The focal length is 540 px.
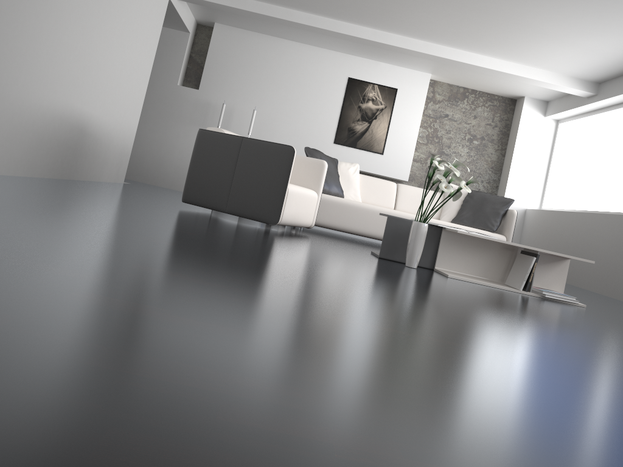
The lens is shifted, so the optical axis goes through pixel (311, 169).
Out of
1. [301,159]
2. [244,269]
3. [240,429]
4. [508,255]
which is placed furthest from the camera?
[301,159]

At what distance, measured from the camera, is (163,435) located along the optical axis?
0.60 m

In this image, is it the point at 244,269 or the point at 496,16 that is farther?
the point at 496,16

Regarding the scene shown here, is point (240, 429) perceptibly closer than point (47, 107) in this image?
Yes

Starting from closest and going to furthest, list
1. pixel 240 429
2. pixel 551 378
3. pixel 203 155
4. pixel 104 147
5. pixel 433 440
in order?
pixel 240 429 < pixel 433 440 < pixel 551 378 < pixel 203 155 < pixel 104 147

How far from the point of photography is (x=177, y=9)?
22.4ft

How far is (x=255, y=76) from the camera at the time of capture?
7790 millimetres

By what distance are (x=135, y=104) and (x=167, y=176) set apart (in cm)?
183

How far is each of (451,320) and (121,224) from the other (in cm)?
147

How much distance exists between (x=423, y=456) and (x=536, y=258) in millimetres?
3173

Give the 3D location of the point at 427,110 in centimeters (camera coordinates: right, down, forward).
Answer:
(177, -89, 817)

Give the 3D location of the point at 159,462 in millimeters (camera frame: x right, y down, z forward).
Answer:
(-156, 300, 548)

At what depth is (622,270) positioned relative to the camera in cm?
544

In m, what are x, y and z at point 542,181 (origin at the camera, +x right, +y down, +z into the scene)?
(3.41, 0.18, 7.92)

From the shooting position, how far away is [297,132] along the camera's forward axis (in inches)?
306

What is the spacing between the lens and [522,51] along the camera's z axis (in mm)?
6181

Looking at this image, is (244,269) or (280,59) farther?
(280,59)

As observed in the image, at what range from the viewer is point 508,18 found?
536 cm

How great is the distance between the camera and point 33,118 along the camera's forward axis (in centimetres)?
382

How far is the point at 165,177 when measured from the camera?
25.1 ft

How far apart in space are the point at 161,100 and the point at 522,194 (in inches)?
215

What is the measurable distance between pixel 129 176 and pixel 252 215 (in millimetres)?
4185

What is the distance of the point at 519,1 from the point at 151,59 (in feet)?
13.1
